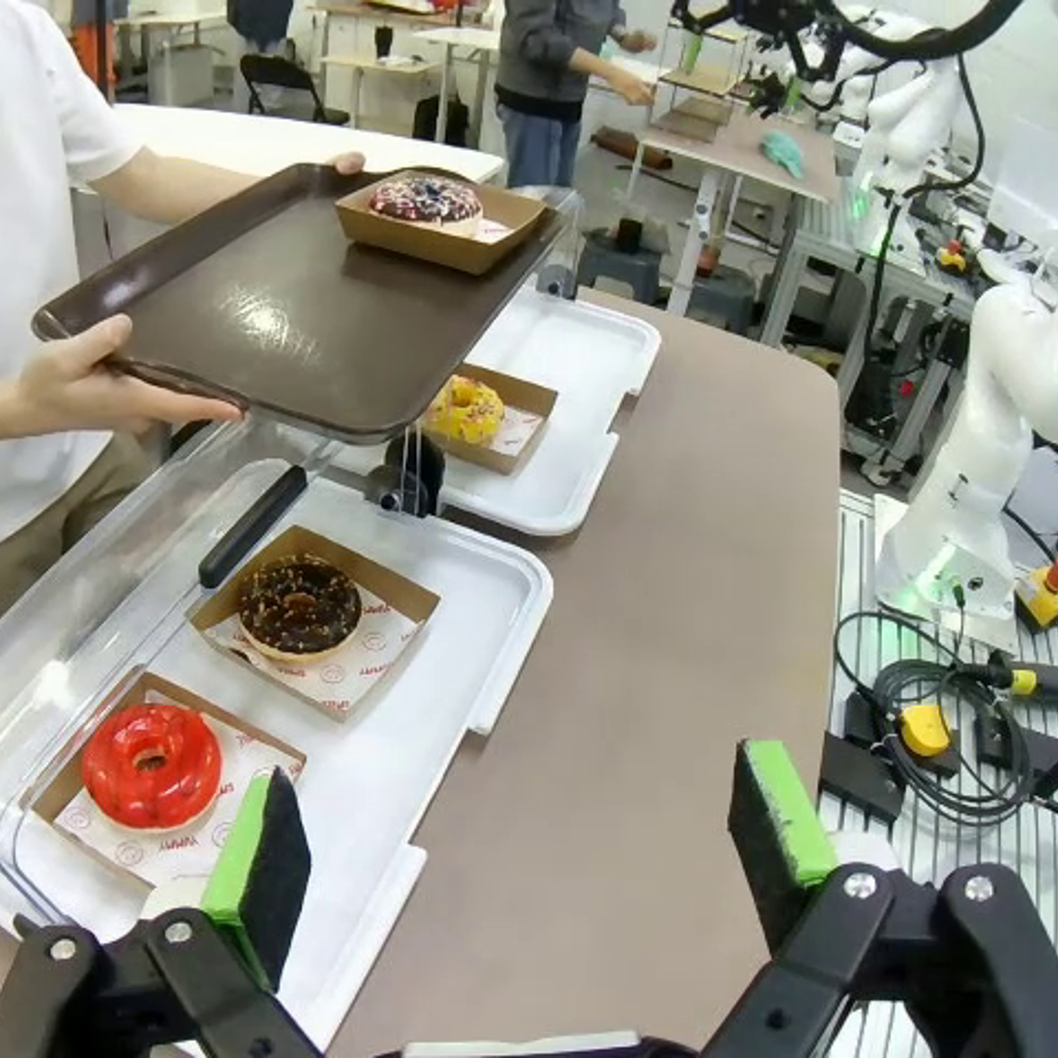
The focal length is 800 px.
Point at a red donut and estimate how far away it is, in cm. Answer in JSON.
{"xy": [150, 765], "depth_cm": 46.9}
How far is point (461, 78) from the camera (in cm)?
328.8
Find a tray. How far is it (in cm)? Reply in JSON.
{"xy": [258, 309], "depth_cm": 54.2}
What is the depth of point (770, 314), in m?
2.215
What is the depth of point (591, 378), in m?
0.902
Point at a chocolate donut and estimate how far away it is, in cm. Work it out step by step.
Pixel: (298, 607)
Edges: (239, 608), (360, 608)
Size in the image = 360 − 239 = 121 px
Physical size ≈ 9.0 cm
Depth = focal length × physical size ÷ size in the image = 800 × 9.0 ÷ 121 = 59.5 cm
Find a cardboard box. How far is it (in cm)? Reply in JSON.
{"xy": [400, 605], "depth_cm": 61.1}
